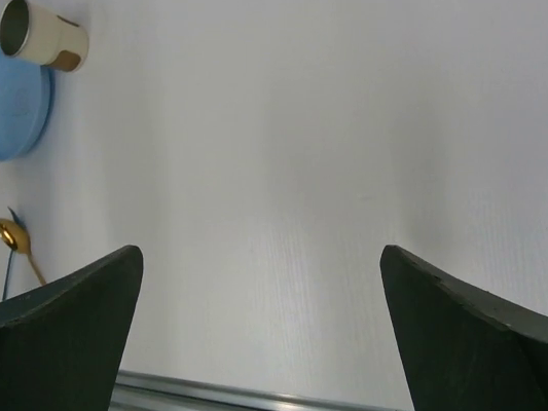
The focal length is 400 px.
> closer to camera: pixel [34, 400] or pixel [72, 175]?
pixel [34, 400]
> closer to camera: pixel [546, 75] or pixel [216, 70]?
pixel [546, 75]
> closer to camera: pixel [432, 36] or pixel [32, 341]?
pixel [32, 341]
> How far apart are pixel [216, 70] and pixel [34, 400] in real space, point to point, in cm? No need to be exact.
38
> How far back from the lens is pixel [532, 340], in cm? No need to be exact.
7
